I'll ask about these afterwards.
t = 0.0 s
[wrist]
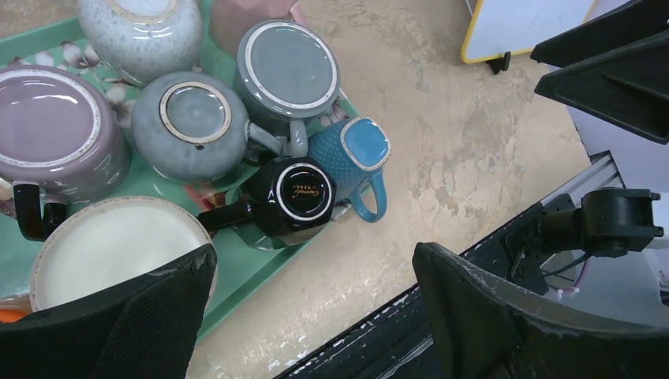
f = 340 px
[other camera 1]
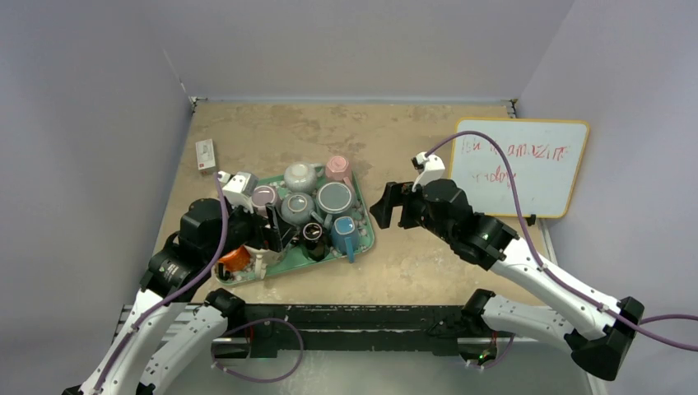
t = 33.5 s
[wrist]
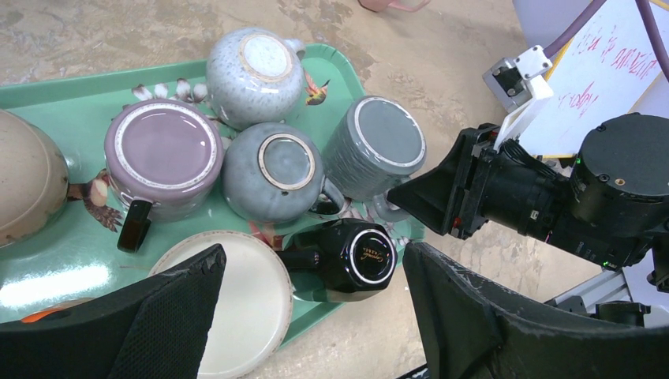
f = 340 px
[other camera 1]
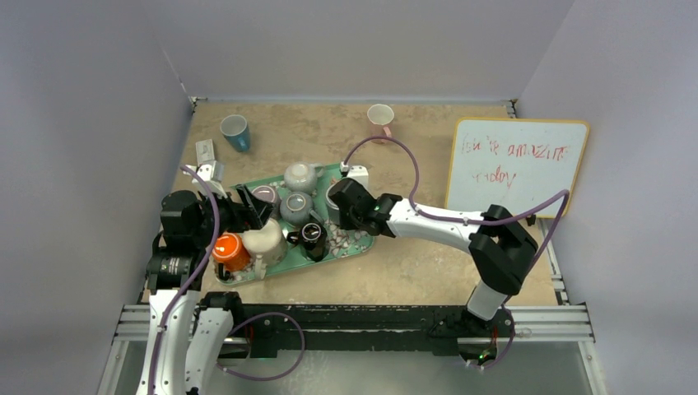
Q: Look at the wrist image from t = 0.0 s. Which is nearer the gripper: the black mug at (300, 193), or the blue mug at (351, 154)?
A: the black mug
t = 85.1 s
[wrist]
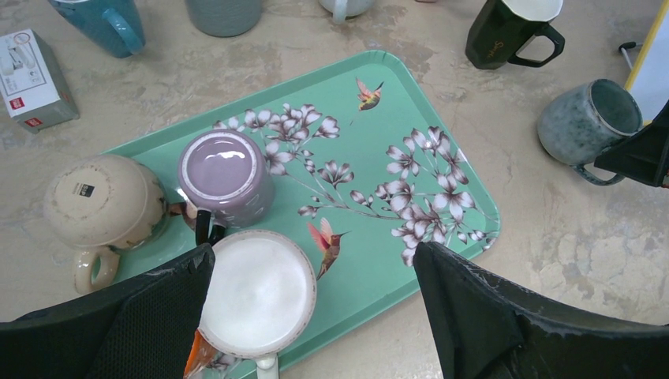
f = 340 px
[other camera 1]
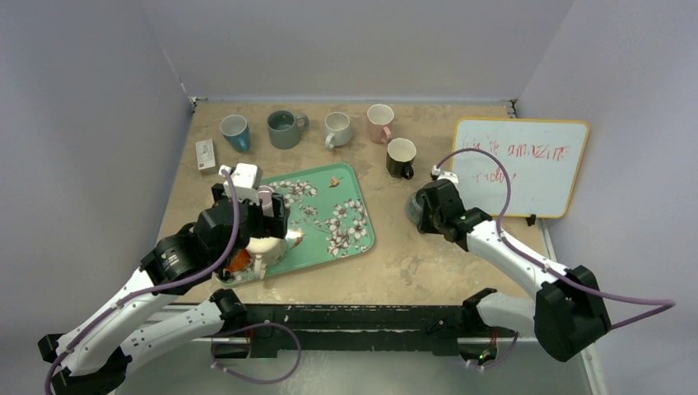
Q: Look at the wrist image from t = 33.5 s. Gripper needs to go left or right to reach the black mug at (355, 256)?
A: right
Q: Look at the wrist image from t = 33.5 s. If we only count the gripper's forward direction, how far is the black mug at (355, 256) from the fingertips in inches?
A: 2.8 in
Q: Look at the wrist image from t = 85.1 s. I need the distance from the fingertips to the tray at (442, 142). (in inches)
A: 13.8 in
